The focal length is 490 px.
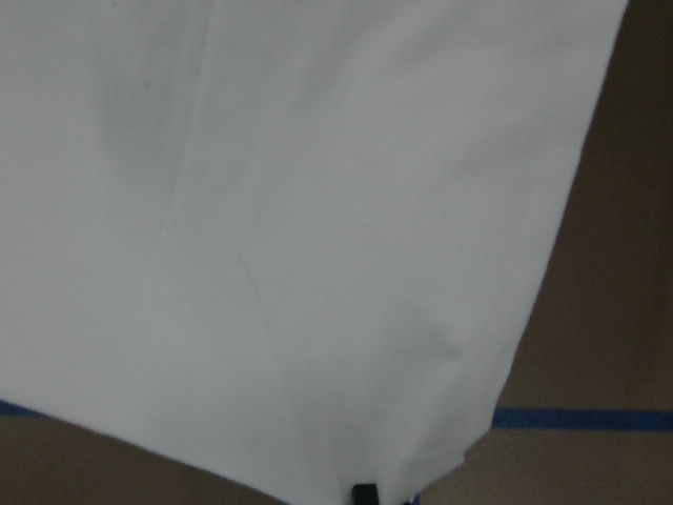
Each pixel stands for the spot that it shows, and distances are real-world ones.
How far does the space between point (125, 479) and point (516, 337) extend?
18.1 cm

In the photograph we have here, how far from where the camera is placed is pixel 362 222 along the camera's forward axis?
19.3 cm

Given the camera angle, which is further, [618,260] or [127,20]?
[618,260]

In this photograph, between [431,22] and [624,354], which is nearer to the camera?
[431,22]

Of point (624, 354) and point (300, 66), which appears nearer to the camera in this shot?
point (300, 66)

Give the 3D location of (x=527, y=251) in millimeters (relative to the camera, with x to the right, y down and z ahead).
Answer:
(77, 0, 197)

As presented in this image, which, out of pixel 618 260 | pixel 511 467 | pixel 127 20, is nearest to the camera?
pixel 127 20

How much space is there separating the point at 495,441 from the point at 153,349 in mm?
153

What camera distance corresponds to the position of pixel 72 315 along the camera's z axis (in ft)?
0.659

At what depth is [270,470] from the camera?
7.71 inches

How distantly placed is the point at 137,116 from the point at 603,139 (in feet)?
0.584

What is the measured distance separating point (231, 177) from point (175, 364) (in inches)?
3.12

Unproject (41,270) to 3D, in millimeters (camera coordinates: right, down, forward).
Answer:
(-121, 8, 199)

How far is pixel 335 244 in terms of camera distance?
0.637 feet

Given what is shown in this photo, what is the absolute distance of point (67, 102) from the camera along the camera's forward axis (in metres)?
0.182

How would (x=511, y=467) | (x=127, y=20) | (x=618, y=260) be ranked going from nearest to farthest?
(x=127, y=20) < (x=618, y=260) < (x=511, y=467)

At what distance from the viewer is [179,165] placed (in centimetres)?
19.1

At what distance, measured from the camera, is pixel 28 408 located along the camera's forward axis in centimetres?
20.6

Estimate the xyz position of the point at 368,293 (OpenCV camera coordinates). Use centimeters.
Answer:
(1.2, 1.7, 19.2)

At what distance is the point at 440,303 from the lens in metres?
0.191

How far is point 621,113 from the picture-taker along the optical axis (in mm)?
181

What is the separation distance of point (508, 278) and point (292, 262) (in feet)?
0.287

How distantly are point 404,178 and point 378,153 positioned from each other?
1.4 cm
